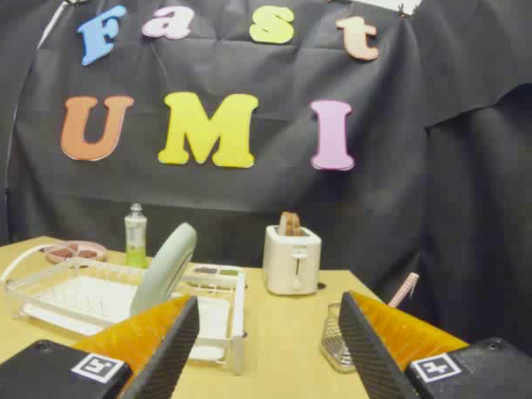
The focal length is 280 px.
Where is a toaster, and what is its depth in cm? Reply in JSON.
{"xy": [292, 260], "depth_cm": 65.4}
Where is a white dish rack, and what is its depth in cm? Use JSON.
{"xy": [53, 295], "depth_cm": 39.1}
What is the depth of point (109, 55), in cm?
91.2
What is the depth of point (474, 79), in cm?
68.0
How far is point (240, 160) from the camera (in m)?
0.989
